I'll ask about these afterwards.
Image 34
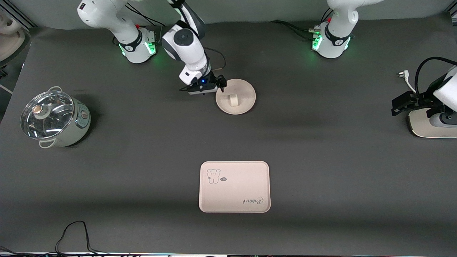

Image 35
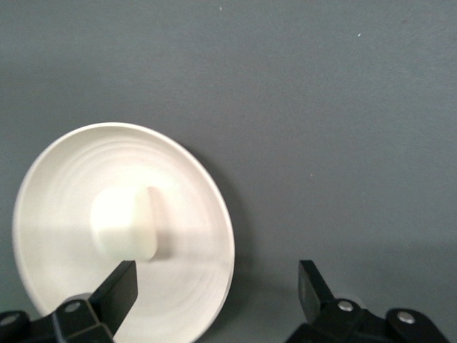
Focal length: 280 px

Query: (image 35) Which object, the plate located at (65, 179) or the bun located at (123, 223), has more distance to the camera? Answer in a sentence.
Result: Of the plate located at (65, 179) and the bun located at (123, 223), the more distant from the viewpoint is the plate.
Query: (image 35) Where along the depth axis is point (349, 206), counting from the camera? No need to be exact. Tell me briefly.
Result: Point (349, 206) lies at roughly 21 centimetres from the camera.
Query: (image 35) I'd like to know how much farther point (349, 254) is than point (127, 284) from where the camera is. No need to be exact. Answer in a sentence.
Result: How much farther point (349, 254) is than point (127, 284) from the camera: 7 centimetres.
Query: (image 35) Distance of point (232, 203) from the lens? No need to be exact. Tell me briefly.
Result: Looking through the camera, point (232, 203) is about 22 centimetres away.
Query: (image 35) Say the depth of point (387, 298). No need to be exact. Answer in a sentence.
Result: Relative to the camera, point (387, 298) sits at a depth of 21 centimetres.
